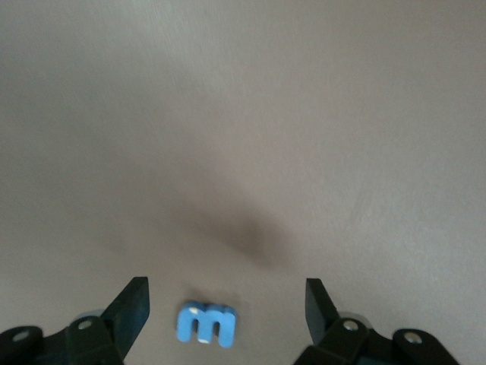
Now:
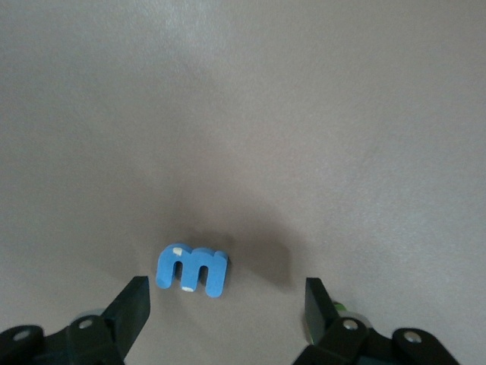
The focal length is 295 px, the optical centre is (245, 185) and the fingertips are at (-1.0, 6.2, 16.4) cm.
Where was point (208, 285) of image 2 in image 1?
[221, 338]
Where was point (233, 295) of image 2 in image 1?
[242, 344]
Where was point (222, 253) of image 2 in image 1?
[231, 310]
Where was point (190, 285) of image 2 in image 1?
[205, 338]
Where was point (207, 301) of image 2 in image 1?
[220, 351]
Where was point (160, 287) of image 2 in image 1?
[181, 340]
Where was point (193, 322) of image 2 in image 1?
out of view
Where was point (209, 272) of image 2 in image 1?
[220, 327]
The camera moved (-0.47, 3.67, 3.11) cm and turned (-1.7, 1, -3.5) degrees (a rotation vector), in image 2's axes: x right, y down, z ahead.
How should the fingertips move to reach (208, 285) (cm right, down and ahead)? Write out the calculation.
Match in image 1: (221, 338)
Lens distortion: small
With the camera's turn undone = (221, 338) rotated by (1.7, -1, 3.5) degrees = (207, 325)
Shift in y = 325 − 285 = 40 px
Pixels from centre = 325 − 185 = 140 px
Depth = (focal length × move down − pixels from centre × move ahead) ÷ shift = (295 × 3.67 − 140 × 3.11) ÷ 40 = (1082.65 − 435.4) ÷ 40 = 647.25 ÷ 40 = 16.2 cm
Right of the camera = (x − centre x) × depth ÷ focal length = (208 − 245) × 16.2 ÷ 295 = -2.0 cm
Down from the camera = (y − centre y) × depth ÷ focal length = (285 − 185) × 16.2 ÷ 295 = 5.5 cm
Offset = (right, down, depth) − fingertips = (-2.0, 5.5, 16.2) − (-1.0, 6.2, 16.4) = (-1.0, -0.7, -0.2) cm
Between the fingers? yes
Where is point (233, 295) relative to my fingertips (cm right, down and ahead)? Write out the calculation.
Match in image 1: (242, 344)
Lens distortion: small
With the camera's turn undone = (242, 344) rotated by (1.7, -1, 3.5) degrees = (228, 332)
Shift in y = 332 − 295 = 37 px
Pixels from centre = 332 − 185 = 147 px
Depth = (focal length × move down − pixels from centre × move ahead) ÷ shift = (295 × 3.67 − 147 × 3.11) ÷ 37 = (1082.65 − 457.17) ÷ 37 = 625.48 ÷ 37 = 16.9 cm
Right of the camera = (x − centre x) × depth ÷ focal length = (233 − 245) × 16.9 ÷ 295 = -0.7 cm
Down from the camera = (y − centre y) × depth ÷ focal length = (295 − 185) × 16.9 ÷ 295 = 6.3 cm
Offset = (right, down, depth) − fingertips = (-0.7, 6.3, 16.9) − (-1.0, 6.2, 16.4) = (0.3, 0.1, 0.5) cm
Between the fingers? yes
